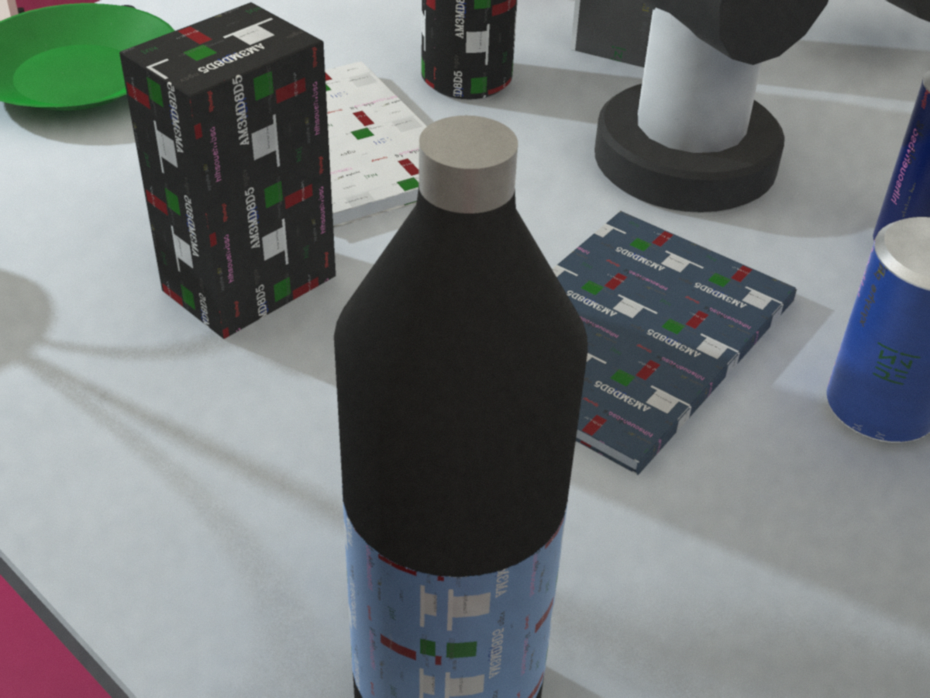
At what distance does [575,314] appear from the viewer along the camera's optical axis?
1.339ft

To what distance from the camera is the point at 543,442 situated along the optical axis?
39.8 cm

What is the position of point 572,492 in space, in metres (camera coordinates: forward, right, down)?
(0.668, 0.060, 0.081)

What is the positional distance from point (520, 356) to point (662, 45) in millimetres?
520

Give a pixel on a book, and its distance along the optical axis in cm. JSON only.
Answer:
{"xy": [658, 331], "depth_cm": 75.7}

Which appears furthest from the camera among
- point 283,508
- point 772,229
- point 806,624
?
point 772,229

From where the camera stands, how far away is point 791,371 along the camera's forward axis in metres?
0.749

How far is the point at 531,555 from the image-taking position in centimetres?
43.9

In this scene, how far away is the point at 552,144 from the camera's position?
93.7cm

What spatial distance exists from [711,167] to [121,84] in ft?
1.588

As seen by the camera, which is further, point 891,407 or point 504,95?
point 504,95

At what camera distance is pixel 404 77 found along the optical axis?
100.8 cm

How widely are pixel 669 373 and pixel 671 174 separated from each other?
0.622 feet

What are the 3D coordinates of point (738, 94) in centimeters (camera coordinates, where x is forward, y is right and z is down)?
(84.5, 19.4, -18.1)

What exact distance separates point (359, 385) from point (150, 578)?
28.0 cm

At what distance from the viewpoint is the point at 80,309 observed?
0.772m

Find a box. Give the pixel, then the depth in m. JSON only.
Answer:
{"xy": [234, 163], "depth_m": 0.685}

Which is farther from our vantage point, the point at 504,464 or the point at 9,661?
the point at 9,661

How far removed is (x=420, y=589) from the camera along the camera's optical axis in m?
0.438
